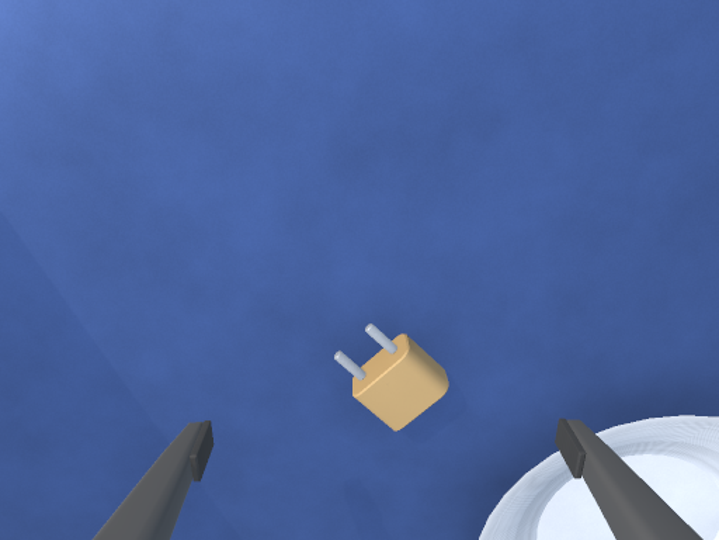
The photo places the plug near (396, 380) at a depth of 218mm.
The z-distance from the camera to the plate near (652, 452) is 252mm.
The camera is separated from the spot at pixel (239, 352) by 235mm.
